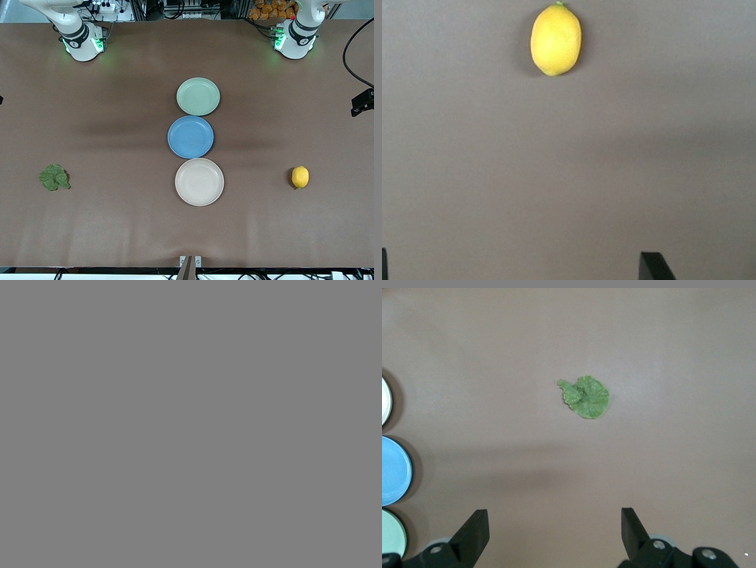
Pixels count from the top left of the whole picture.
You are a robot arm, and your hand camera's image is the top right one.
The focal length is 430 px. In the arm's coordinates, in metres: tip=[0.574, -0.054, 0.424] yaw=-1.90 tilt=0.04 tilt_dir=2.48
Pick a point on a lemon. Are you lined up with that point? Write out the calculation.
Lemon: pixel (557, 41)
Where the gripper would land: (537, 118)
Offset right in the picture ~ 0.028 m
Offset up in the picture ~ 0.103 m
Picture right, in the arm's axes = (cos(yaw), sin(yaw)) = (cos(-1.90), sin(-1.90)) = (-0.323, -0.946)
Picture up, in the arm's axes = (-sin(yaw), cos(yaw)) = (0.946, -0.323)
Move = offset right * picture right + offset up * picture up = 0.028 * (-0.323, -0.946) + 0.103 * (0.946, -0.323) = (0.088, -0.060) m
Target = tip + move = (0.574, -0.054) + (0.088, -0.060) = (0.662, -0.114) m
Distance to move = sqrt(0.088**2 + (-0.060)**2) = 0.107 m
Lined up (within 0.02 m)? 0.107 >= 0.02, so no
